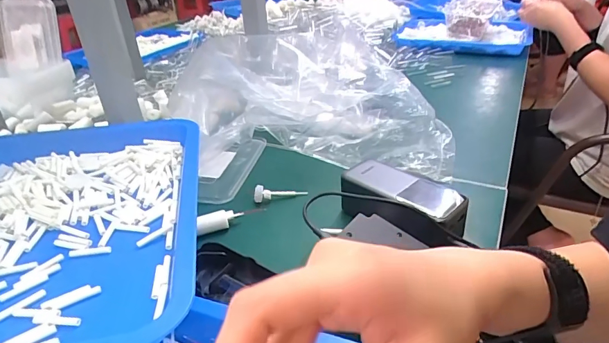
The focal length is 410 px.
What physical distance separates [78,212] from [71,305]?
0.118 m

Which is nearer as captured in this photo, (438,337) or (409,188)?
(438,337)

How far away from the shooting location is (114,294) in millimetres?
297

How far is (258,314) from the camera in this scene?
13.2 centimetres

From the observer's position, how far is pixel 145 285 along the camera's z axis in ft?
0.992

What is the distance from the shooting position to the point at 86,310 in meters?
0.285

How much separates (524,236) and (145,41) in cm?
126.1

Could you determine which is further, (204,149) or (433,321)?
(204,149)

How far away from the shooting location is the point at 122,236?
351 millimetres

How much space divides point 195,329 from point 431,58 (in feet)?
2.425

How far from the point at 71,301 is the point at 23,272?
59mm

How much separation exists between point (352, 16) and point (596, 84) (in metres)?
0.613

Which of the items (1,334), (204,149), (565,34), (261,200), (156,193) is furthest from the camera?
(565,34)

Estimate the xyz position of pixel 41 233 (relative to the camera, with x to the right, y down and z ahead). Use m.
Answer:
(-0.223, 0.053, 0.357)

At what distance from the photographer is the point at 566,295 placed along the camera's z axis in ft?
0.712

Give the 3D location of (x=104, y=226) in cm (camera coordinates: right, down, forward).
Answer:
(-17.2, 4.8, 36.1)

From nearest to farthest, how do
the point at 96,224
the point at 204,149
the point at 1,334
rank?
the point at 1,334 → the point at 96,224 → the point at 204,149

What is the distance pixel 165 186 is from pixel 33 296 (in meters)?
0.149

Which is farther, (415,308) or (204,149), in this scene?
(204,149)

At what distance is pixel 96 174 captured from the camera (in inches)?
17.10

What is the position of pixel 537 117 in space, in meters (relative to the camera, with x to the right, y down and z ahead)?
(0.625, -0.145, 1.082)

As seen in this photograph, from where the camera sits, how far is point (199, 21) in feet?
4.416

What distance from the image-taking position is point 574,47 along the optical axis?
888 mm
